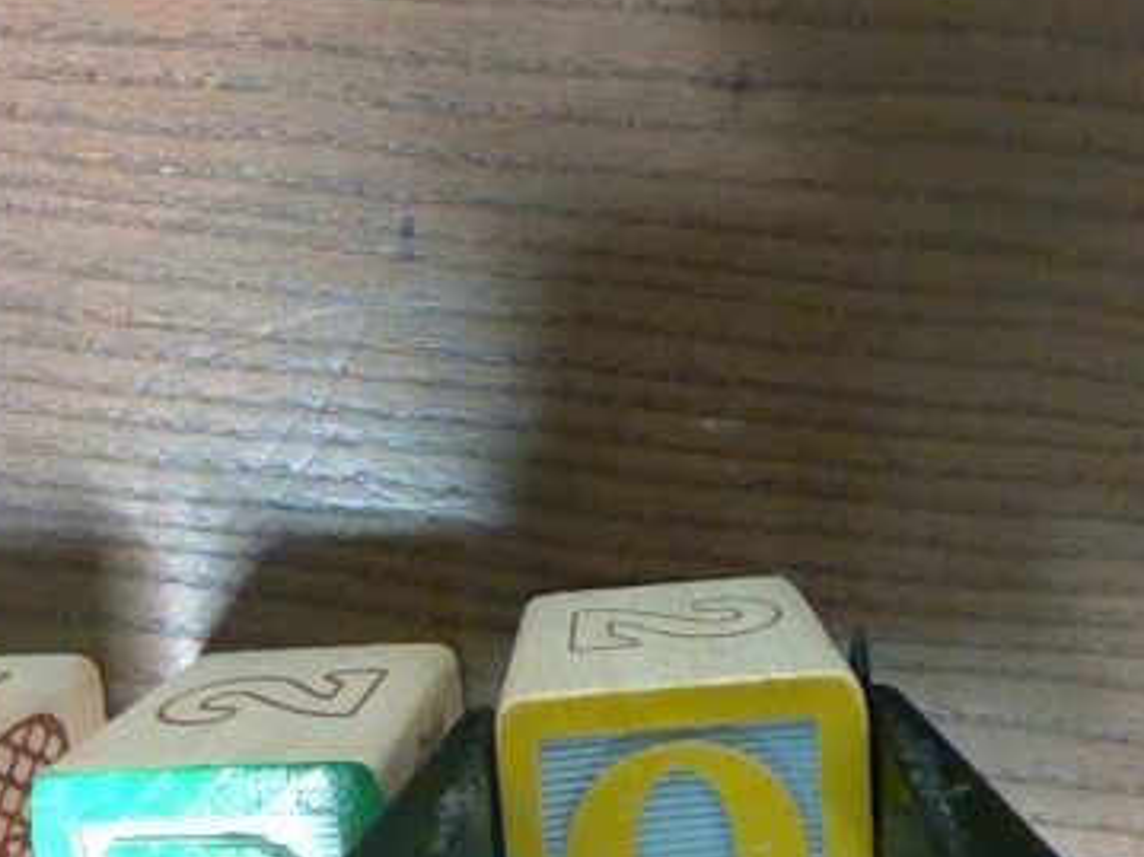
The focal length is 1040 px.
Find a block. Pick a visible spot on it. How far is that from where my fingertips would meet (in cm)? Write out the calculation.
Where the fingertips would meet: at (657, 795), depth ≈ 9.5 cm
Block: at (680, 705), depth ≈ 8.3 cm
Forward = object depth - fingertip depth = 8.3 - 9.5 = -1.2 cm
Right of the fingertips ≈ 0.2 cm
Down from the fingertips ≈ -1.2 cm
Total distance = √(forward² + right² + down²) = √((-1.2)² + 0.2² + (-1.2)²) = 1.7 cm
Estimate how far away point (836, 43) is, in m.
0.107
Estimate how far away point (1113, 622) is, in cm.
11.2
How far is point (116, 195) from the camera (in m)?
0.110
